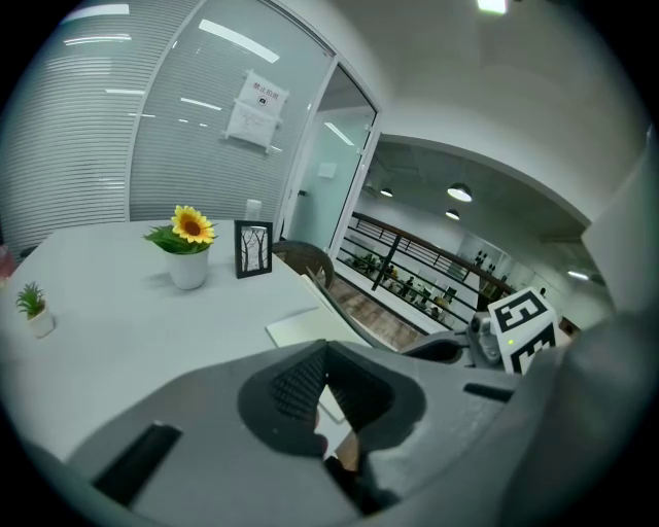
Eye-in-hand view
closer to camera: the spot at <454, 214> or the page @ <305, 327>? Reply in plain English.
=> Looking at the spot at <454, 214> and the page @ <305, 327>, the camera sits closer to the page @ <305, 327>.
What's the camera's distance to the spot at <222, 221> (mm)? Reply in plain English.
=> Measured from the camera, the spot at <222, 221> is 731 millimetres away.
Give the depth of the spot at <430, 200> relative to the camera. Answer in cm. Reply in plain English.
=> The distance between the lens and the spot at <430, 200> is 444.8 centimetres.
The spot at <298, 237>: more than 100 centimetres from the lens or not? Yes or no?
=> Yes
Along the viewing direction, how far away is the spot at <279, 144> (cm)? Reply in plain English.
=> Relative to the camera, the spot at <279, 144> sits at a depth of 96.2 centimetres.
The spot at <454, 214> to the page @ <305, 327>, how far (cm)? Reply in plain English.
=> Between the spot at <454, 214> and the page @ <305, 327>, the distance is 589.3 centimetres.
